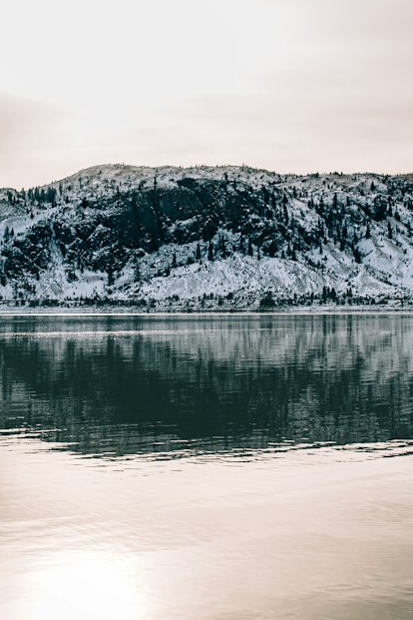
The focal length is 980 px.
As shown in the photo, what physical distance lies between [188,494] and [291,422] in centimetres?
1811

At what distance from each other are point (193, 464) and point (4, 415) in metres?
18.8

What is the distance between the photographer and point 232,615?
19883 mm

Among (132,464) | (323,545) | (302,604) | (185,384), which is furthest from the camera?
(185,384)

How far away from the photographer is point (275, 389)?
6541cm

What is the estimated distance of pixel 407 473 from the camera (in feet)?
114

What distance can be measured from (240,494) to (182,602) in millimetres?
11010

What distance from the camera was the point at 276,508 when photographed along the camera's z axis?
29.6 m

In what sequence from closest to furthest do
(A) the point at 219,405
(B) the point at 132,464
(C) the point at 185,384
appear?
(B) the point at 132,464
(A) the point at 219,405
(C) the point at 185,384

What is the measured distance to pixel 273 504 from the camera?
3015 cm

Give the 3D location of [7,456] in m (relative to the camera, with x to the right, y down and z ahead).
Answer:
(-7.66, 5.67, 39.21)

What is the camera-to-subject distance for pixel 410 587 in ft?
70.1

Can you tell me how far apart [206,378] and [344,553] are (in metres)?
50.0

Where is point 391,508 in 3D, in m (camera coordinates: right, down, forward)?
(5.50, 5.88, 29.20)

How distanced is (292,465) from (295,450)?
3.54m

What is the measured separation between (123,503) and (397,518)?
8218 mm

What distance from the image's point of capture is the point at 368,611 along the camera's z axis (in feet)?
65.2

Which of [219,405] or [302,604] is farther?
[219,405]

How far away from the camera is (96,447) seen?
41.9m

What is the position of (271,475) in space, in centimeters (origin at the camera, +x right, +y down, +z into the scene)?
(234, 583, 3494)

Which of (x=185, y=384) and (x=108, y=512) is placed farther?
(x=185, y=384)

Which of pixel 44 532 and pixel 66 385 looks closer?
pixel 44 532

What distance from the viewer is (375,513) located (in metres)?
28.6
